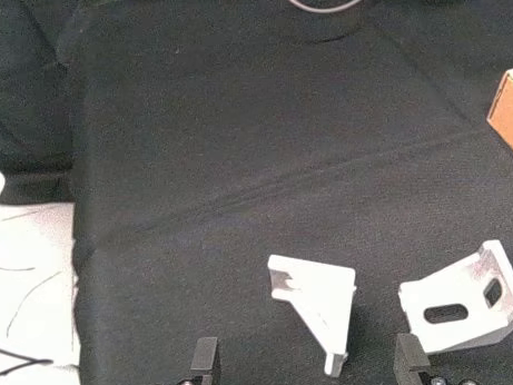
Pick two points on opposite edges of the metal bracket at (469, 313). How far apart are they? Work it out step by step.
True size: about 3.7 cm
Endpoints: (446, 267), (484, 344)
Apparent size = sqrt((484 - 446)^2 + (344 - 267)^2) = 86 px
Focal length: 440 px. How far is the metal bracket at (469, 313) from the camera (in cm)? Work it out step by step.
Distance from the camera = focal length * true size / apparent size = 440 * 3.7 / 86 = 18.9 cm
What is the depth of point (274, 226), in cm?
25.4
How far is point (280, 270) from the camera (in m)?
0.20
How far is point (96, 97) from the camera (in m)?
0.33
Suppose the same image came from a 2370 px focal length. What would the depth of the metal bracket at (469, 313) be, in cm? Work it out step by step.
Distance from the camera = focal length * true size / apparent size = 2370 * 3.7 / 86 = 102.0 cm
